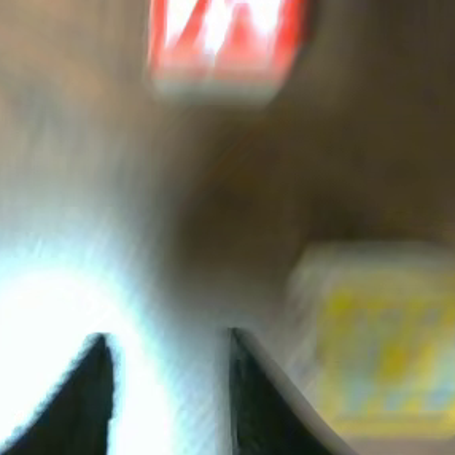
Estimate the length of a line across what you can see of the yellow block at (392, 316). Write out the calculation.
Actual size ≈ 5.1 cm
Opposite edges: (392, 242), (392, 438)
Apparent size = 438 − 242 = 196 px
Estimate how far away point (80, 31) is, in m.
0.13
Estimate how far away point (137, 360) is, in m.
0.14
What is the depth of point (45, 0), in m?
0.14
